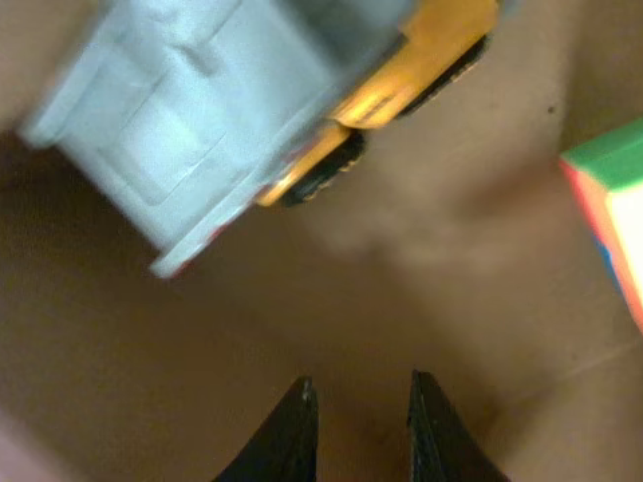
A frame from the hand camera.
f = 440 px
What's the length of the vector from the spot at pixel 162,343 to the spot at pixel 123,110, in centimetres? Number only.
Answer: 8.3
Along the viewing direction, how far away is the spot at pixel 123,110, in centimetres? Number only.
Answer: 9.6
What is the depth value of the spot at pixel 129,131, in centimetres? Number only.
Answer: 9.8
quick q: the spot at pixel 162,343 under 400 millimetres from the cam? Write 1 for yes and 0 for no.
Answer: 1
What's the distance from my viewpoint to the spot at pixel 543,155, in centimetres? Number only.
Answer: 13.5
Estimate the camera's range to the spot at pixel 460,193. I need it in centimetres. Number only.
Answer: 14.8
